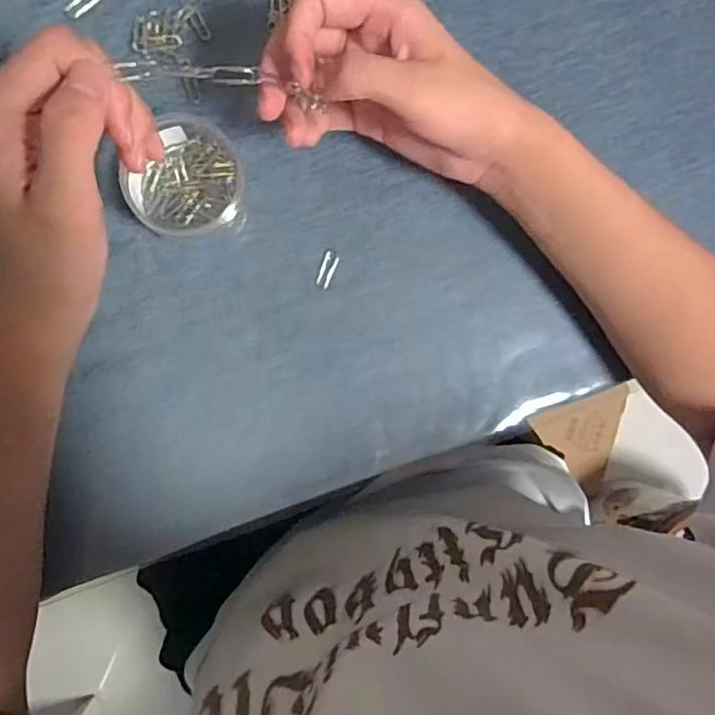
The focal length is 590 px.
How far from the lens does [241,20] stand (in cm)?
38.1

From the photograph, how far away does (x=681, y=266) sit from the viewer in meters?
0.35

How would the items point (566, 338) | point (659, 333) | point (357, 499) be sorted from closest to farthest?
point (659, 333)
point (566, 338)
point (357, 499)

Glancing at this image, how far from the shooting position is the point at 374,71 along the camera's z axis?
285 mm

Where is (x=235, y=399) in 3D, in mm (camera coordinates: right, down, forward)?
(-81, 28, 394)

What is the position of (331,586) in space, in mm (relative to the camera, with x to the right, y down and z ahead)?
(-18, 160, 417)

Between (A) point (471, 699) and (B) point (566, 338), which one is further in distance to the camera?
(B) point (566, 338)

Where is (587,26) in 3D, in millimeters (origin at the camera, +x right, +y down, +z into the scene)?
(158, -228, 409)

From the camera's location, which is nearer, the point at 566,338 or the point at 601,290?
the point at 601,290

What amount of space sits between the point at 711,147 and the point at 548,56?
0.442 feet

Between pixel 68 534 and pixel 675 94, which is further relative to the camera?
pixel 675 94

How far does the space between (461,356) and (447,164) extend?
12.8 cm

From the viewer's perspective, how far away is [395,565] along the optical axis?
411 mm

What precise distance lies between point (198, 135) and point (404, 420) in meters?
0.23

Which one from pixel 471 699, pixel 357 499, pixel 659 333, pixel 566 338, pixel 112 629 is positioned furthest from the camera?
pixel 112 629

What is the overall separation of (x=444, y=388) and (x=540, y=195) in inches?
5.45

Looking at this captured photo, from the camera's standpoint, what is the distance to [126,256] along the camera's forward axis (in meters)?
0.38

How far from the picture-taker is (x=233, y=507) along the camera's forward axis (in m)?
0.40

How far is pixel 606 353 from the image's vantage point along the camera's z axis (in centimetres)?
41.2

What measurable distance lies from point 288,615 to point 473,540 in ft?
0.43

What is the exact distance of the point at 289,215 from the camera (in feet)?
1.28

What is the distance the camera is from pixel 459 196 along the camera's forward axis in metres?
0.40

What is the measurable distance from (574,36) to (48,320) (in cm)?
38.0
